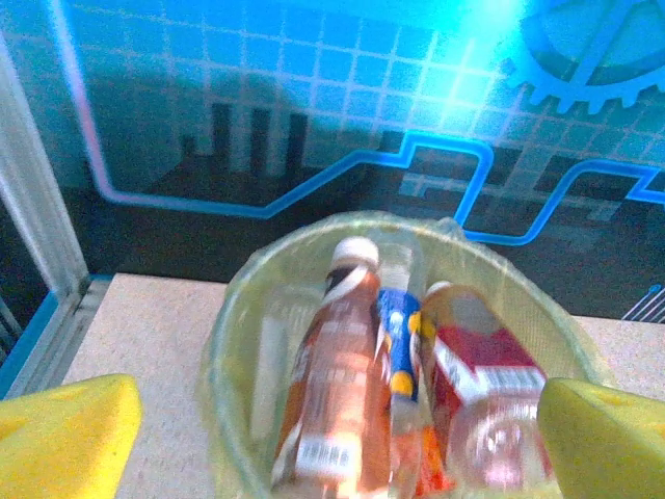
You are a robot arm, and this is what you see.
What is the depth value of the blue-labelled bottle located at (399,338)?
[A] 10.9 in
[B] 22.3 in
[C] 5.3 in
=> [A]
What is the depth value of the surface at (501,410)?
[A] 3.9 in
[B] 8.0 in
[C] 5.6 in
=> [B]
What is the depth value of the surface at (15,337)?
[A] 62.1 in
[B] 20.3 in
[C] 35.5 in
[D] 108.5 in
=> [B]
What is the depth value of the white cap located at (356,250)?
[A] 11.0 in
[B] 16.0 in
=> [A]
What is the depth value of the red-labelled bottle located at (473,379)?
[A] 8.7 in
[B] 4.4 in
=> [A]
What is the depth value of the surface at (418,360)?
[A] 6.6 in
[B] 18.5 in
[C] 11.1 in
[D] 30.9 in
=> [C]
